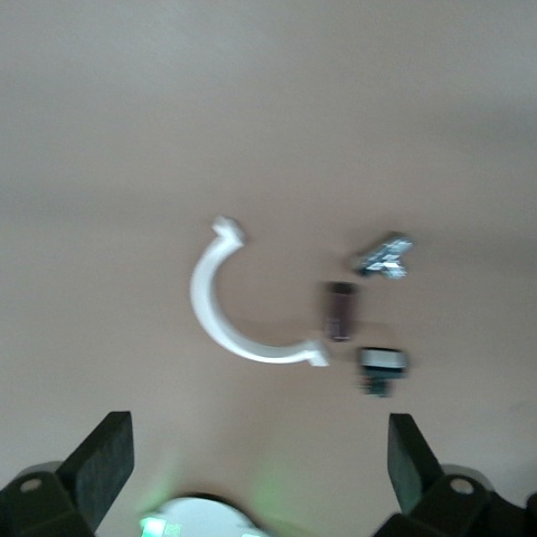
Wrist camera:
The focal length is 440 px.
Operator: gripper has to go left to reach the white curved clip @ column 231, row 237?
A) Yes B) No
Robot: A
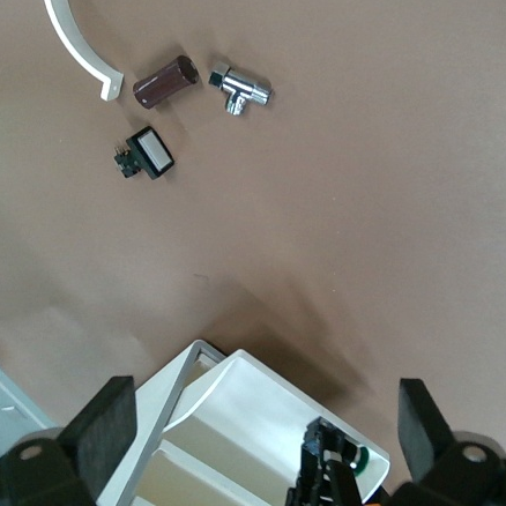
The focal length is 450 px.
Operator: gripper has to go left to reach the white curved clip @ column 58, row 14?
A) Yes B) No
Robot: A
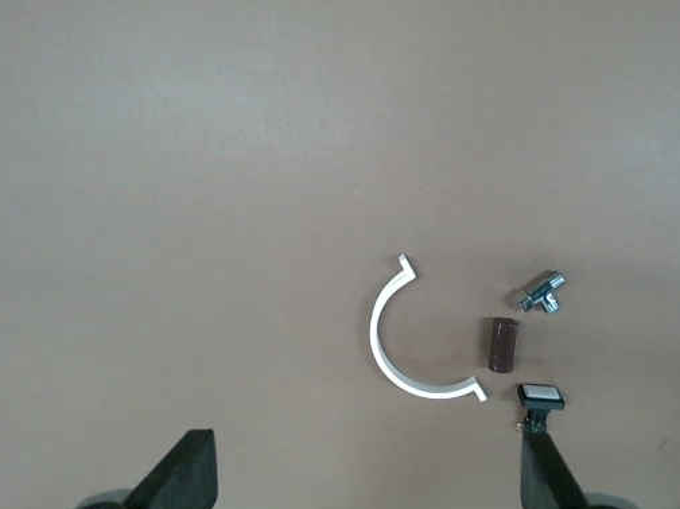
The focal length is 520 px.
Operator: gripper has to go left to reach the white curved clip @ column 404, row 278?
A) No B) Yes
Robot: A
